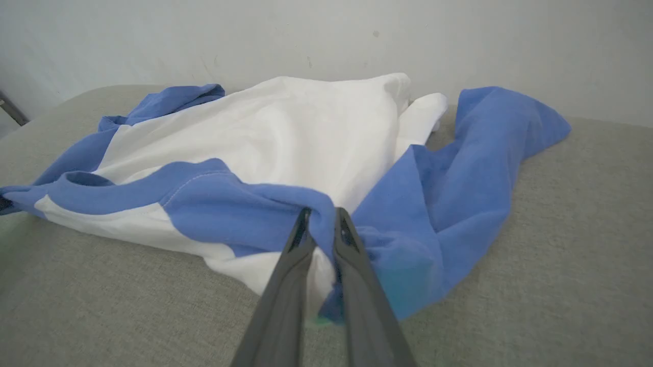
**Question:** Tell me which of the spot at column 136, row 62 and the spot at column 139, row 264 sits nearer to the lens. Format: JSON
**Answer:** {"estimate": "spot at column 139, row 264"}

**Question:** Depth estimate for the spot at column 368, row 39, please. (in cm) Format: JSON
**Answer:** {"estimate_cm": 41.4}

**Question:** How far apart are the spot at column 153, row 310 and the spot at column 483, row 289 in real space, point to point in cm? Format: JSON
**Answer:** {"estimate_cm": 20.8}

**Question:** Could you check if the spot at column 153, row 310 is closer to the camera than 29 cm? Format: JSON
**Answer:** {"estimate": true}

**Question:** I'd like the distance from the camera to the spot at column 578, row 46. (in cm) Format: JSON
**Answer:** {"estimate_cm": 31.8}

